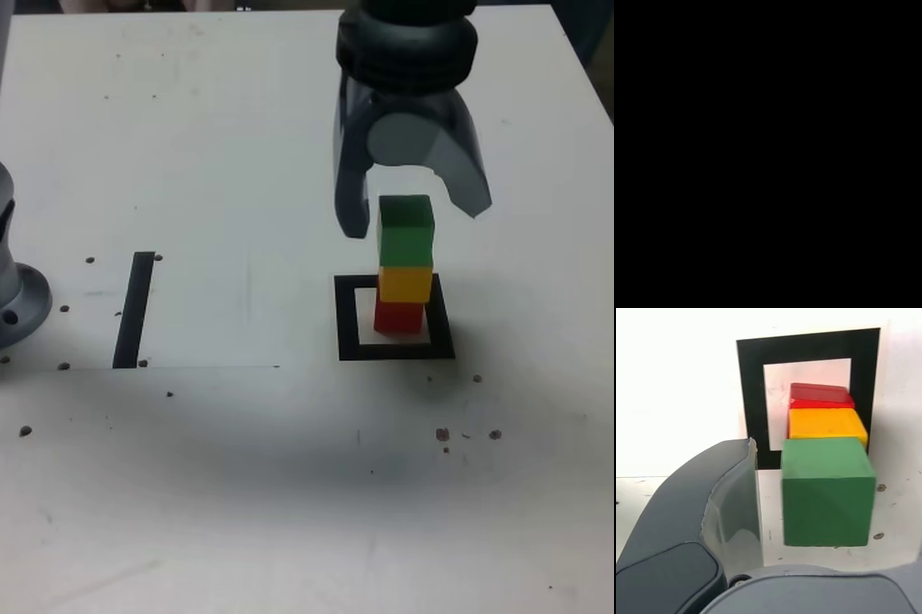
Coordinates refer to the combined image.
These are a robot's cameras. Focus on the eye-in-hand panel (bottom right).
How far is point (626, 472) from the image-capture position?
0.923ft

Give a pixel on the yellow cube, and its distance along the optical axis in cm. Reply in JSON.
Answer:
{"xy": [824, 425], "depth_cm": 18.1}

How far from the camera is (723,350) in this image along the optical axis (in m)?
0.226

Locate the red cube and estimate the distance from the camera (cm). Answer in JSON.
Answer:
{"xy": [820, 395], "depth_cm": 21.3}

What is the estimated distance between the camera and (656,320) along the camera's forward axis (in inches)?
8.59

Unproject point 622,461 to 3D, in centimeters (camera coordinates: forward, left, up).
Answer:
(27.6, 13.2, 0.0)

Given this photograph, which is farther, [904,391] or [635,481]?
[635,481]

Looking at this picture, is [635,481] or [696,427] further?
[635,481]

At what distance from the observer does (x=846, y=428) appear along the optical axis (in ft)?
0.580

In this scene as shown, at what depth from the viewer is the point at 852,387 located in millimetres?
234

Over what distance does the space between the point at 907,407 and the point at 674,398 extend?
0.178 m

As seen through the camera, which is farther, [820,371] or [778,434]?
[778,434]

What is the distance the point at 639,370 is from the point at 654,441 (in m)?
0.060

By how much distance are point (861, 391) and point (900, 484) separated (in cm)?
9.2

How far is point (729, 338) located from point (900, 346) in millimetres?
117

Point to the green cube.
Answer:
(827, 489)

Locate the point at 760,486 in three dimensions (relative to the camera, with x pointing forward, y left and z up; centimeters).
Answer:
(28.1, 0.8, -2.3)

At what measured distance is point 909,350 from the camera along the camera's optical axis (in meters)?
0.220

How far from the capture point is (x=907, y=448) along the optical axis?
0.837ft

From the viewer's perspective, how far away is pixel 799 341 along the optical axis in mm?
221
